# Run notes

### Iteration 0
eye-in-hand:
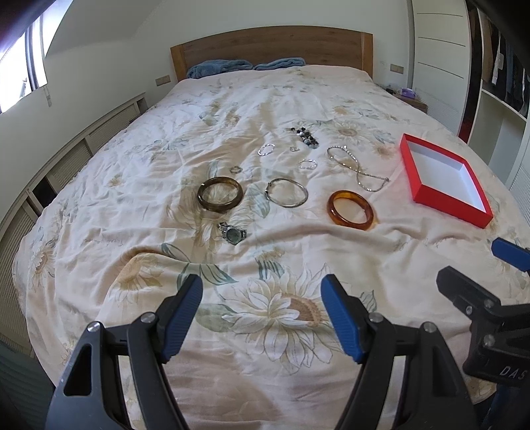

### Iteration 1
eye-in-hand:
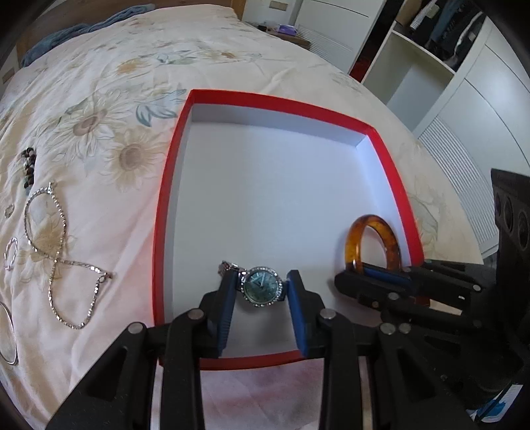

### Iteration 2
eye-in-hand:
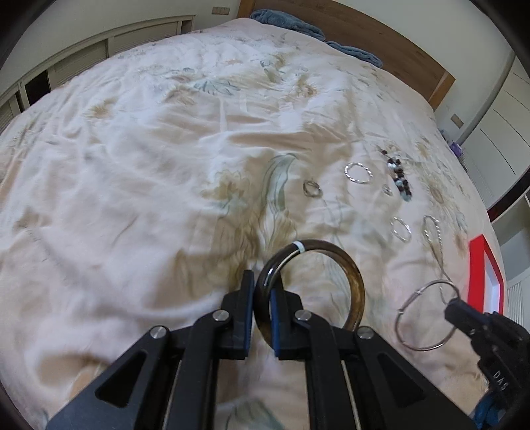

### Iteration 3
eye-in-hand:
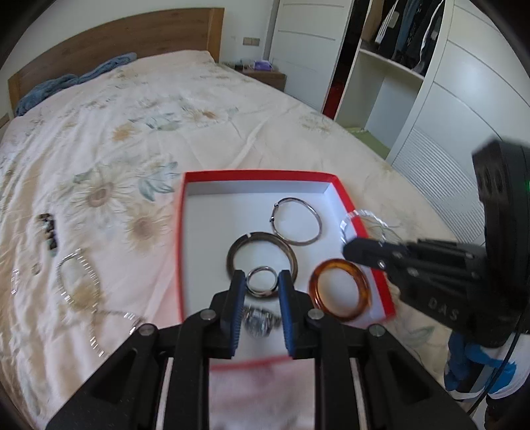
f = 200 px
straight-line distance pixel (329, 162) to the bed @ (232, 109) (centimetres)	29
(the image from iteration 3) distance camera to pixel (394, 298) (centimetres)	20
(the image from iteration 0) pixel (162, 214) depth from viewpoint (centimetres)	28
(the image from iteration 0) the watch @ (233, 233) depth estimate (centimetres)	28
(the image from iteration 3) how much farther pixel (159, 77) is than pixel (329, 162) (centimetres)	37
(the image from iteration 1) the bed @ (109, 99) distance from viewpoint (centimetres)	18
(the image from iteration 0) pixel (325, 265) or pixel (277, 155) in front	pixel (325, 265)
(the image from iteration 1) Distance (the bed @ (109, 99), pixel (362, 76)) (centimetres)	152
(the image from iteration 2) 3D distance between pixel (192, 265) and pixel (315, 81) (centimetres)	53
